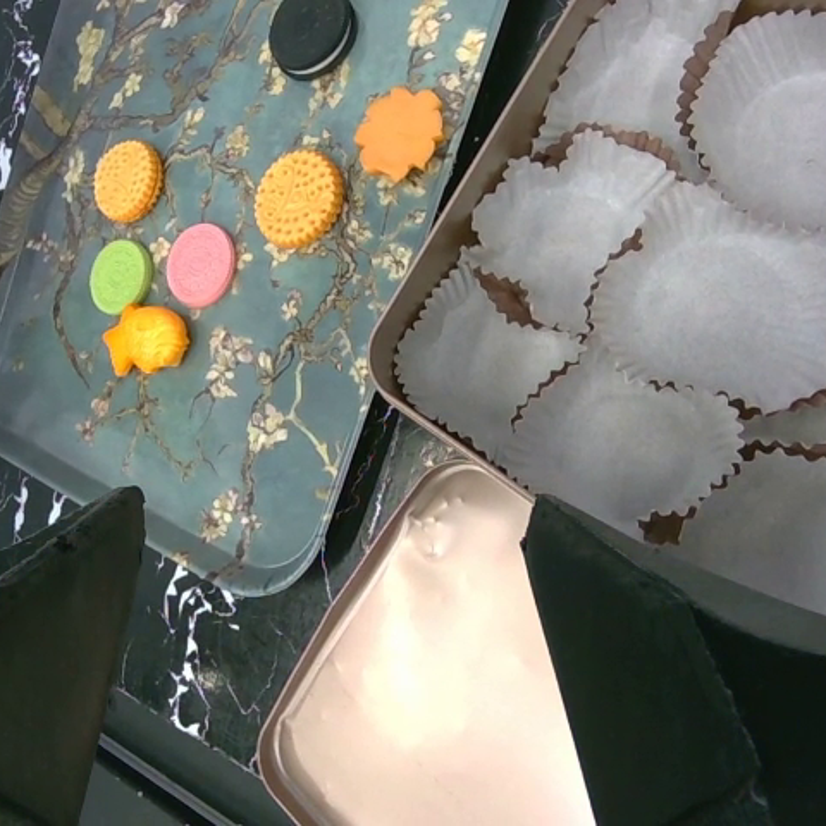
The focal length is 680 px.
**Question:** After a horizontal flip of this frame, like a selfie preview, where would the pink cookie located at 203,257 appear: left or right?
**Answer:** right

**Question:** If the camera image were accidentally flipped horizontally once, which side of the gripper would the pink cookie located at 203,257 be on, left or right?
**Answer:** right

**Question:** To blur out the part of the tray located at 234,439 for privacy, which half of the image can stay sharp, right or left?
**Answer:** right

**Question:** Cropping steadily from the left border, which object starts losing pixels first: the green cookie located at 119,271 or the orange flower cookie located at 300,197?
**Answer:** the green cookie

